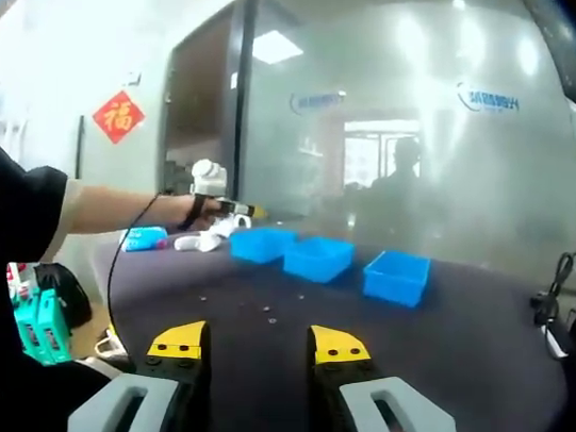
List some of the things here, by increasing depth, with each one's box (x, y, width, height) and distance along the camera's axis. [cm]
- blue plastic bin: [363, 251, 68, 57]; 32.8 cm
- blue plastic bin: [283, 237, 72, 46]; 43.7 cm
- blue plastic bin: [230, 228, 66, 36]; 53.9 cm
- blue wipes package: [122, 227, 45, 25]; 57.5 cm

